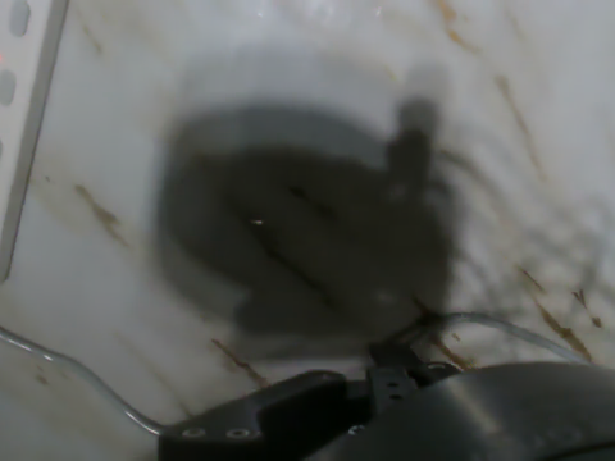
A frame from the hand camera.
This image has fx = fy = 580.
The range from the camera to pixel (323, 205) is 418 mm.
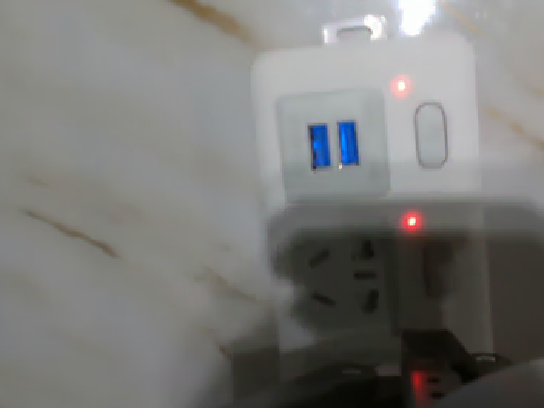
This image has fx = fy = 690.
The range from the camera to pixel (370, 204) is 220 mm.
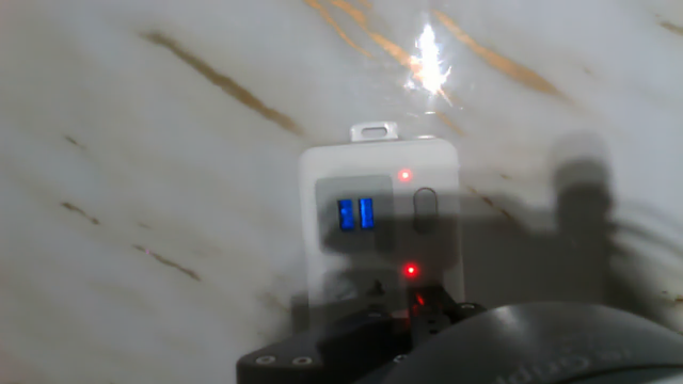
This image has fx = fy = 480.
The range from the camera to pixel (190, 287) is 253 mm.
